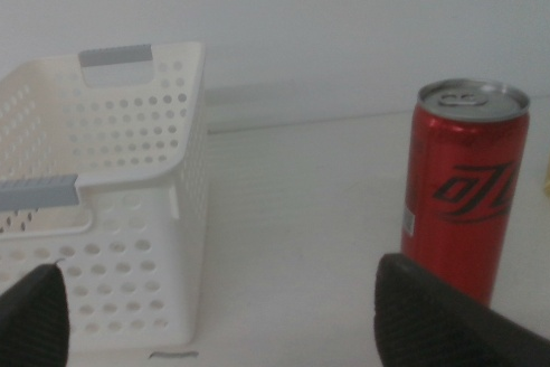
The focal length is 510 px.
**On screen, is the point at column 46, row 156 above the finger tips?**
yes

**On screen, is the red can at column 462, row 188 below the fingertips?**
no

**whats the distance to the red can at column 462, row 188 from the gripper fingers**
approx 198 mm

